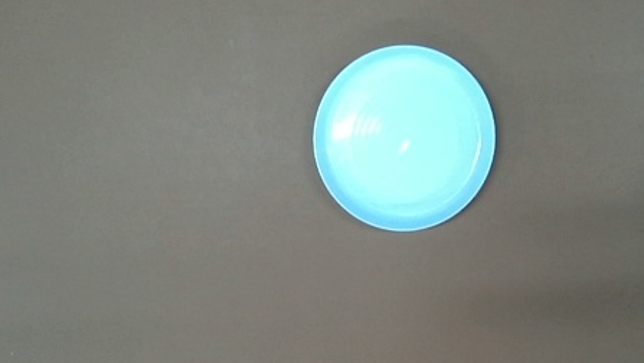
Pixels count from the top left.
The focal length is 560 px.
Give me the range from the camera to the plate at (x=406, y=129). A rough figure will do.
Roughly 23 in.
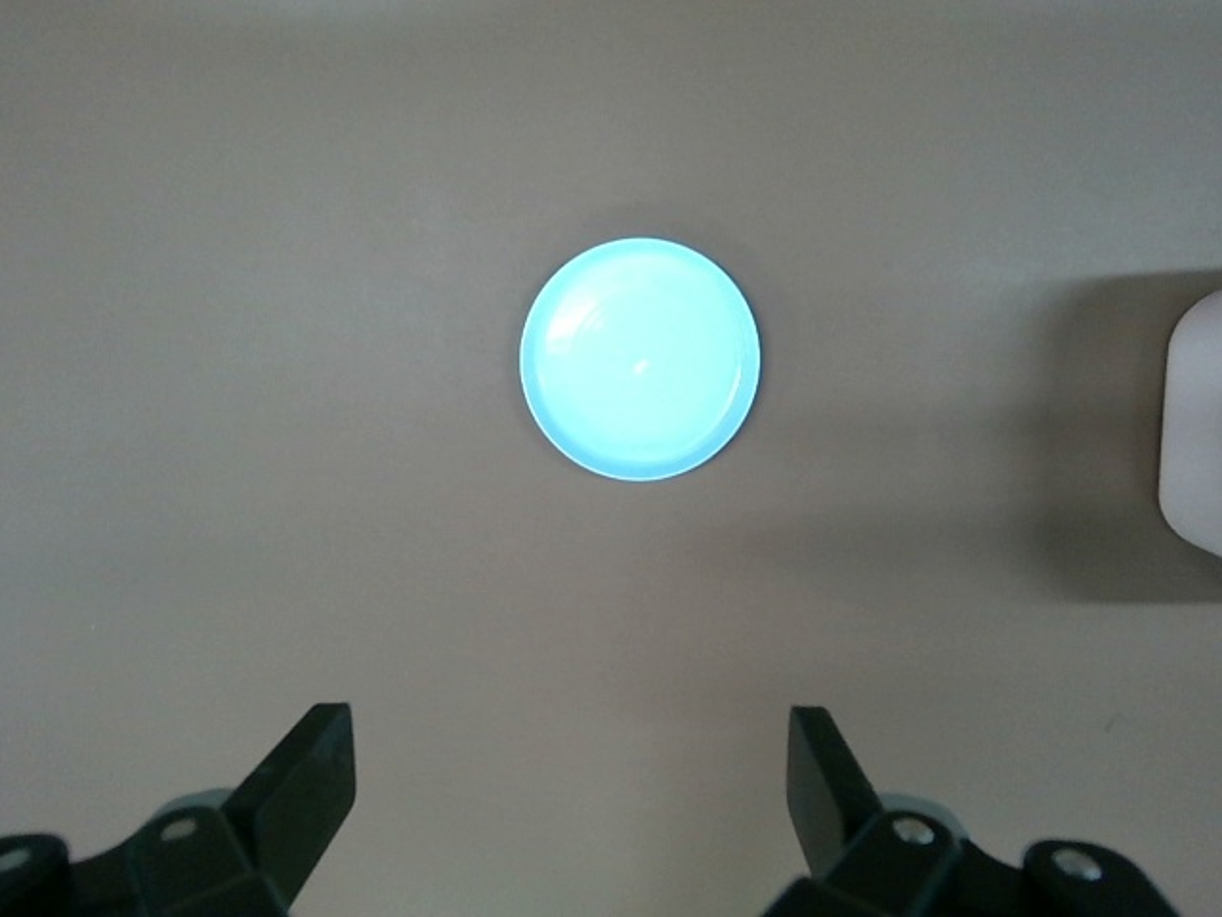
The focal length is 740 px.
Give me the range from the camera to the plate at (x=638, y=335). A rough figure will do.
Roughly 23 in.
